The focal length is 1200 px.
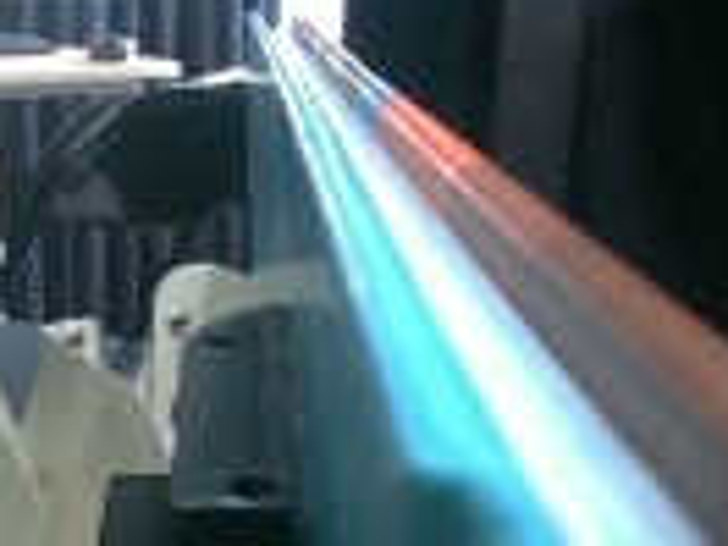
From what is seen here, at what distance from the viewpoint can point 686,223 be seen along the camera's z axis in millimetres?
1635

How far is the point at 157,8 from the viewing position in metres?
2.47

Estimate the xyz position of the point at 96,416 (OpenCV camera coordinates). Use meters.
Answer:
(-0.094, 0.050, 0.411)

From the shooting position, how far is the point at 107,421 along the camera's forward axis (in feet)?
1.32

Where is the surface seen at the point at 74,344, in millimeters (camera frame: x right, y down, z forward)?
(-108, 27, 438)

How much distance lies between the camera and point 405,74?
1684 mm

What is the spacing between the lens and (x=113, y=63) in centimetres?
175.8

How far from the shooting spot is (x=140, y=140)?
3.813 ft

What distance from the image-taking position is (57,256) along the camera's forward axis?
8.037 feet

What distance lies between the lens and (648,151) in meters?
1.67

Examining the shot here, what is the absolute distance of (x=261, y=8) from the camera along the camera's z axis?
264.3cm
